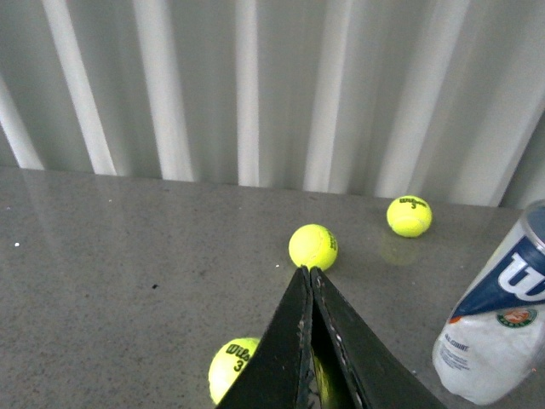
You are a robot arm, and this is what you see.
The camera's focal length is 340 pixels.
Prompt: Which has more distance from the camera: pixel (196, 321) or pixel (524, 96)?
Response: Probably pixel (524, 96).

Prompt: Looking at this photo, is pixel (77, 153) or pixel (50, 342) farther from where the picture was taken?
Response: Pixel (77, 153) is further away.

Prompt: Given pixel (262, 356) and pixel (146, 71), return the one closer to the camera.
Response: The closer one is pixel (262, 356).

Prompt: Could you estimate how far pixel (375, 220) is from the camera?
Response: Looks like 23.7 inches.

Prompt: In three-dimensional space, how far apart are pixel (77, 153) and pixel (196, 321)?
Response: Roughly 19.2 inches.

